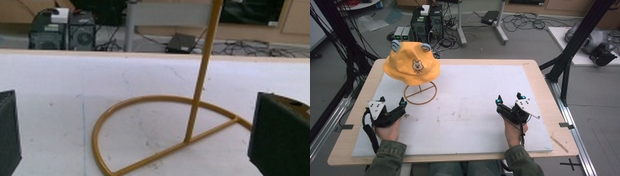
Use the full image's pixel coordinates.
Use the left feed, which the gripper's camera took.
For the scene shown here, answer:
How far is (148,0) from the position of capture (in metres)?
2.539

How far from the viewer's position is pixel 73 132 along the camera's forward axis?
0.848ft

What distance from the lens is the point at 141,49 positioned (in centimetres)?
241.6

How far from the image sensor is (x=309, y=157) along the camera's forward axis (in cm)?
8.3

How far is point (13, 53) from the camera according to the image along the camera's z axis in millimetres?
404

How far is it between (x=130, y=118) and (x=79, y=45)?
4.882 ft

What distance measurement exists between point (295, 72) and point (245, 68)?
0.240ft

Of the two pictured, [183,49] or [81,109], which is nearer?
[81,109]

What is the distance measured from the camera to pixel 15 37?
2.288 meters

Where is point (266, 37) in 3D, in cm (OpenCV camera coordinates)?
(100.6, -47.0, 293.5)

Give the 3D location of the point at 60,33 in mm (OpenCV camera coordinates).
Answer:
(-477, -277, 1427)

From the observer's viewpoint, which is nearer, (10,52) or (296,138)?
(296,138)

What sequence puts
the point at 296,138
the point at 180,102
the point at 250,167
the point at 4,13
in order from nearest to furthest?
the point at 296,138 < the point at 250,167 < the point at 180,102 < the point at 4,13

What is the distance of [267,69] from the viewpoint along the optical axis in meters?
0.460

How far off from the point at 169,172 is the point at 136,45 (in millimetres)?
2308

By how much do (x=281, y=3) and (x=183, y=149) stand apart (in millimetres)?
2905

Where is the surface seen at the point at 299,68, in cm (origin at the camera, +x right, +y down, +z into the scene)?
(21.3, -2.9, 48.2)

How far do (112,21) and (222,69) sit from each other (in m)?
2.468

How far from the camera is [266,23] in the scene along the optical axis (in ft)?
9.523

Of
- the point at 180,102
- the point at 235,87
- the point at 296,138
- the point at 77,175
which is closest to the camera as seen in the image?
the point at 296,138

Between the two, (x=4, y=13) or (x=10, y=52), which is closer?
(x=10, y=52)

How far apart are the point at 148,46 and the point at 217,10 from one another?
2.306 m

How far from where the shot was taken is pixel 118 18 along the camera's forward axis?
2757 mm
